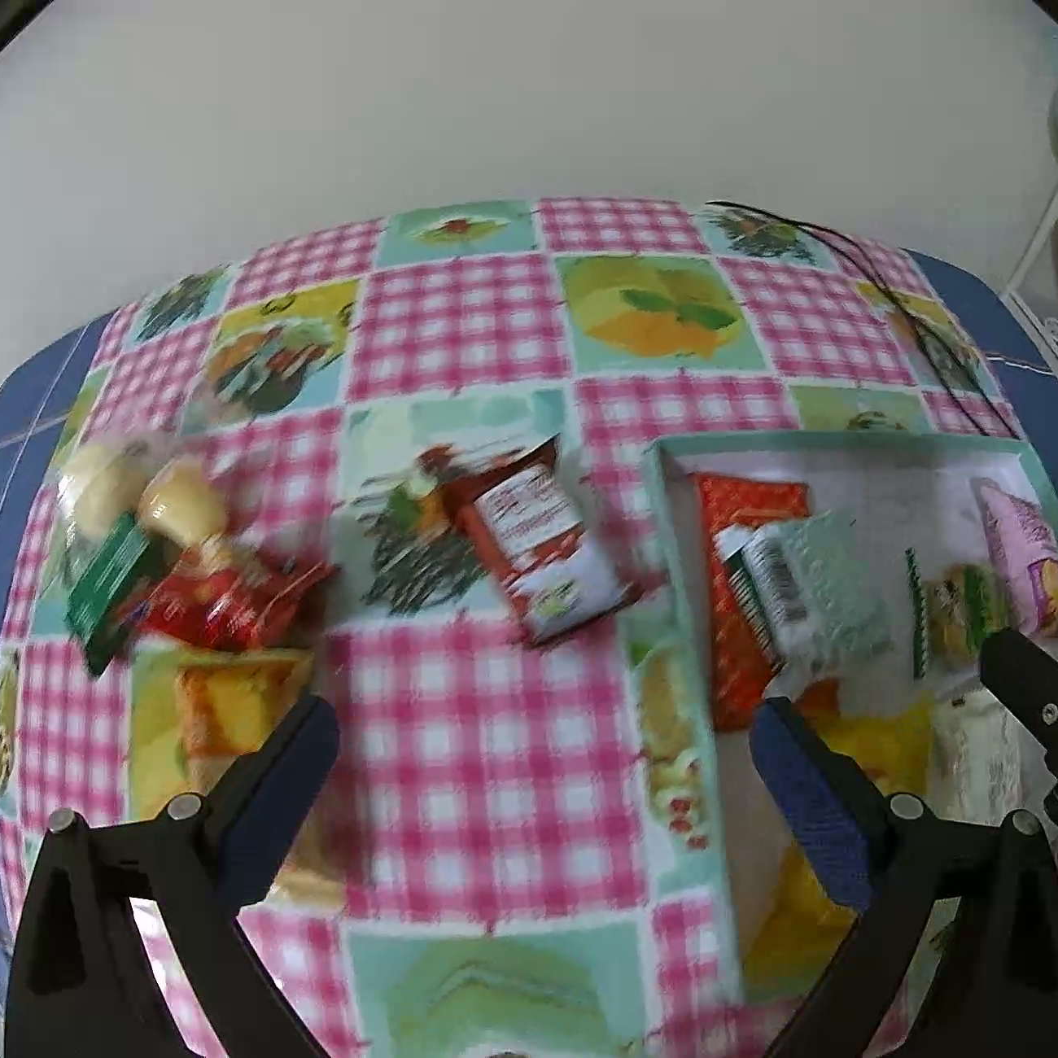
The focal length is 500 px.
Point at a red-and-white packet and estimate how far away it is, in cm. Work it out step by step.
Pixel: (559, 582)
Edges: (489, 569), (581, 518)
Span in the image = sqrt((581 - 489)**2 + (569 - 518)**2) = 105 px
Real span ~ 4.1 cm
Depth = focal length * real span / span in the image = 500 * 4.1 / 105 = 19.5 cm
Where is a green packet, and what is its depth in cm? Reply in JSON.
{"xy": [125, 567], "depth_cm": 18.6}
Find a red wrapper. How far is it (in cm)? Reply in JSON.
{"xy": [225, 596], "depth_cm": 15.4}
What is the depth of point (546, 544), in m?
0.19
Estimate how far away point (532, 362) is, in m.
0.26
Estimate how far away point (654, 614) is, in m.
0.20
